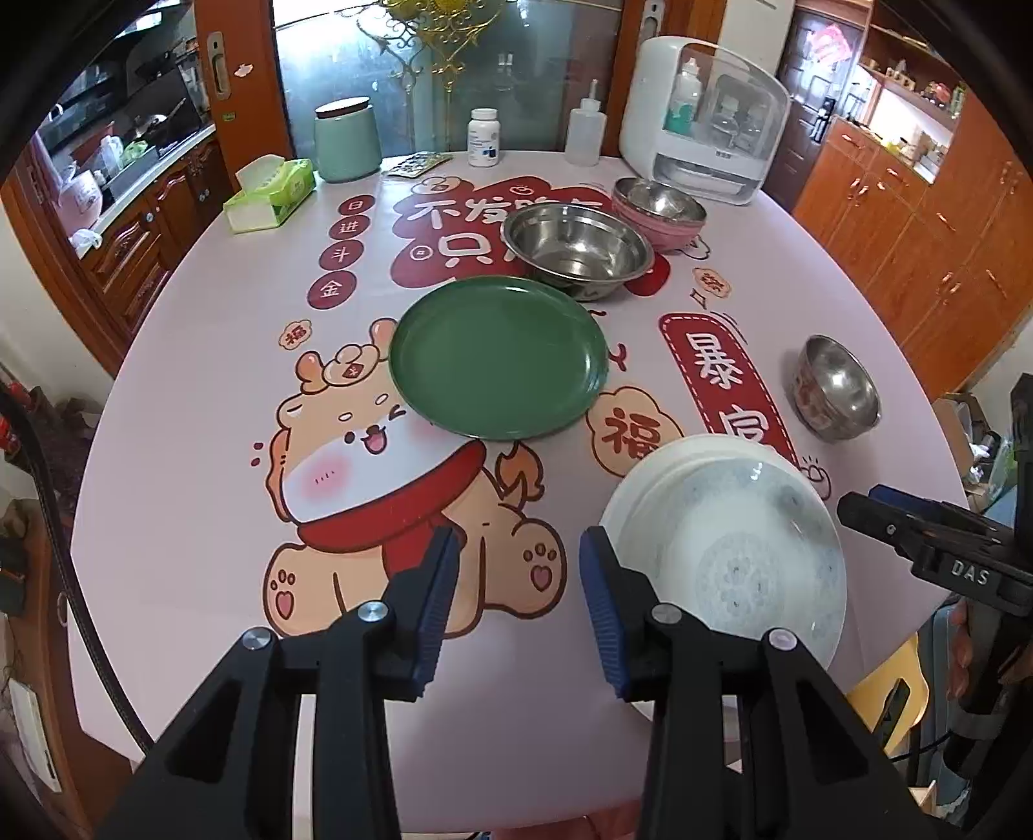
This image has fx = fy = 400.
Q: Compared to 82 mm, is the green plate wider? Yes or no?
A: Yes.
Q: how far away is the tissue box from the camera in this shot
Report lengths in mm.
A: 413
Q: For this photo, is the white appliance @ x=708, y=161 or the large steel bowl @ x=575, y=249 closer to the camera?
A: large steel bowl
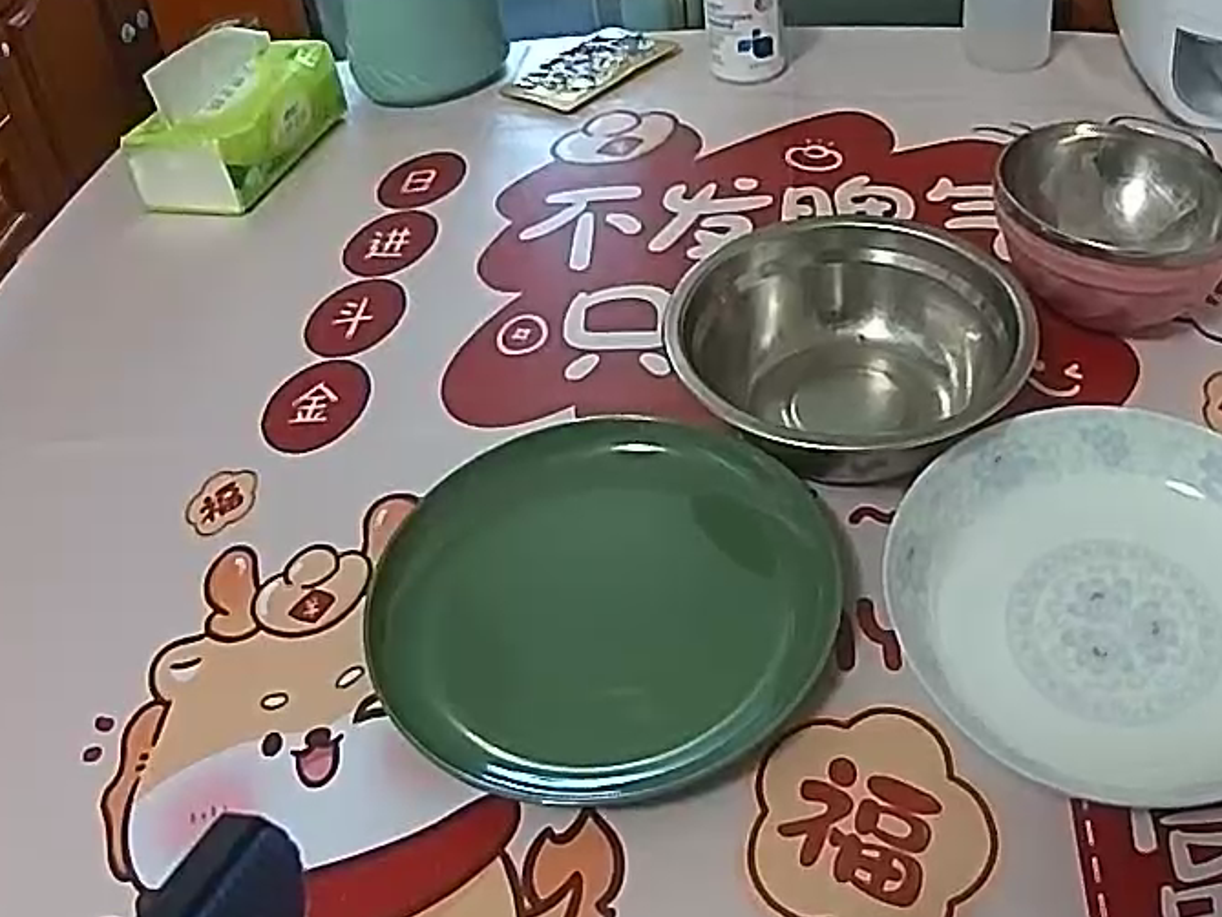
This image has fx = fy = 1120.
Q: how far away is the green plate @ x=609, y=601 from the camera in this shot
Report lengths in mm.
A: 418
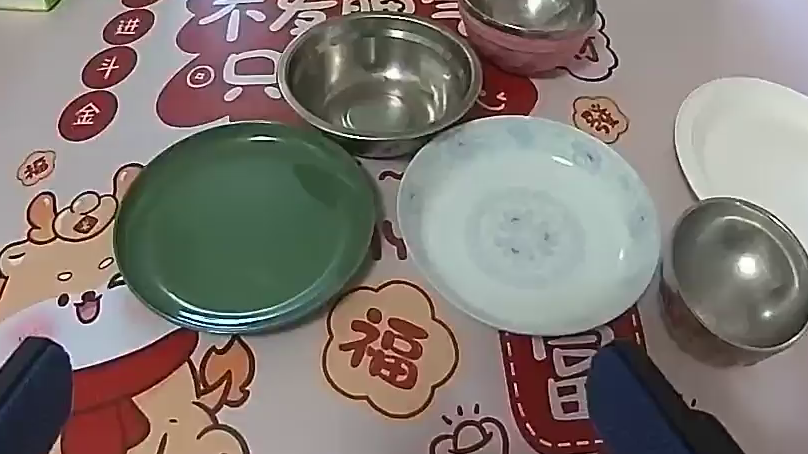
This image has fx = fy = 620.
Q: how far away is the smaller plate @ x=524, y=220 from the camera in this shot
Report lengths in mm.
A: 406
